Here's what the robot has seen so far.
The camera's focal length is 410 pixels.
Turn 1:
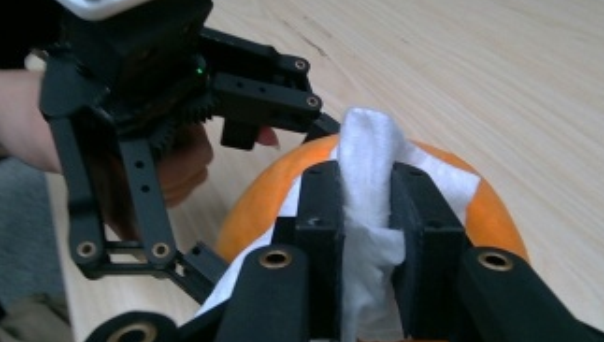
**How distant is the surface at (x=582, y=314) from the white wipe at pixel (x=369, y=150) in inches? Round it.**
7

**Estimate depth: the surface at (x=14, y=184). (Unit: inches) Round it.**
51

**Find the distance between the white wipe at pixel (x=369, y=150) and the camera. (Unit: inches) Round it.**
4

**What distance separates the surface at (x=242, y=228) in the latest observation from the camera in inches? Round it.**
5

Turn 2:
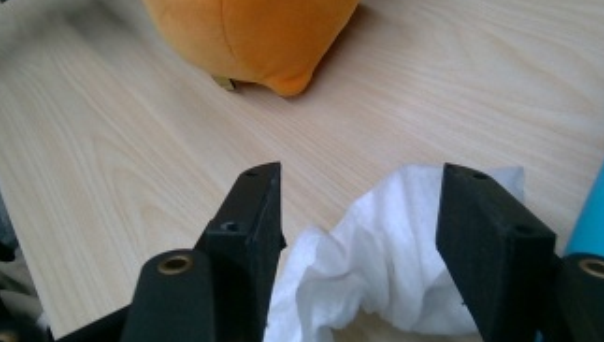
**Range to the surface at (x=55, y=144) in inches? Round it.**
11

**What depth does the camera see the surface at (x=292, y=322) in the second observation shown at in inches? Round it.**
5

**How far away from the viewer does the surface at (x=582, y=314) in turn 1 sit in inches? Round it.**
8

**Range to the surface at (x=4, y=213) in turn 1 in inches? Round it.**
48

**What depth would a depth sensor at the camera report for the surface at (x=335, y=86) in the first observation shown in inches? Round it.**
14

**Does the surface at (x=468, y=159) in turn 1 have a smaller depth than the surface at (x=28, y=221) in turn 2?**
no

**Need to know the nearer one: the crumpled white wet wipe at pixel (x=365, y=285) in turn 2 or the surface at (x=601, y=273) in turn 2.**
surface at (x=601, y=273) in turn 2

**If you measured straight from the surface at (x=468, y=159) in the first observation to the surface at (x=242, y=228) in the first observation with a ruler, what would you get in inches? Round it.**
8

